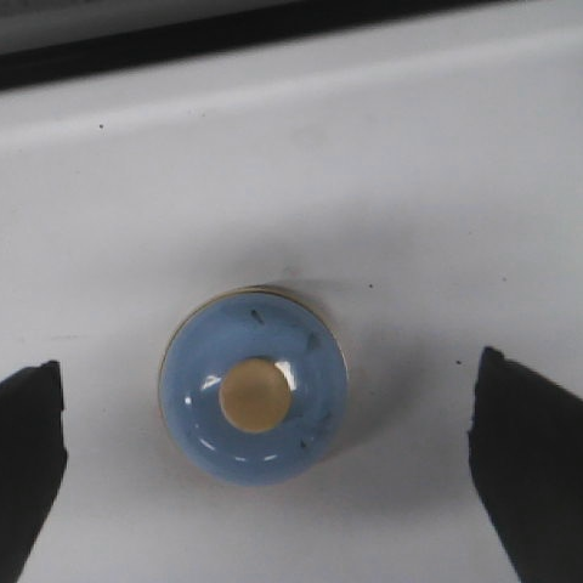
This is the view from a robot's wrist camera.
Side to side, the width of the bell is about 2.3 inches.
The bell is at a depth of 6.9 inches.
